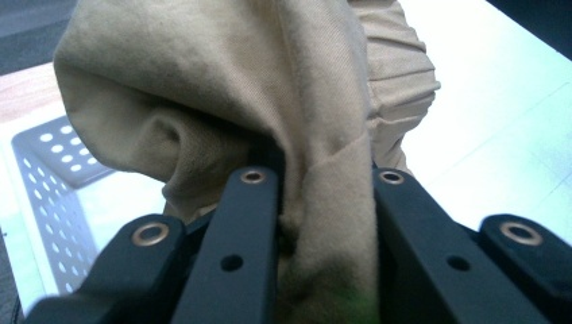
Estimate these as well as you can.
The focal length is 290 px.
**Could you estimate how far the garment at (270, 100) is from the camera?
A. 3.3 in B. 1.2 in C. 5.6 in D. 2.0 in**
A. 3.3 in

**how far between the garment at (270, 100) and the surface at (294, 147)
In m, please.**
0.015 m

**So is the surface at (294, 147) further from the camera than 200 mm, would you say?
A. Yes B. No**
B. No

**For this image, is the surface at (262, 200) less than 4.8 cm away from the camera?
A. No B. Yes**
A. No

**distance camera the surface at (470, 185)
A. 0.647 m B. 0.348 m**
B. 0.348 m

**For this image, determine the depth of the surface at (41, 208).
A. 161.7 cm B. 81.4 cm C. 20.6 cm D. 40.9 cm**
C. 20.6 cm

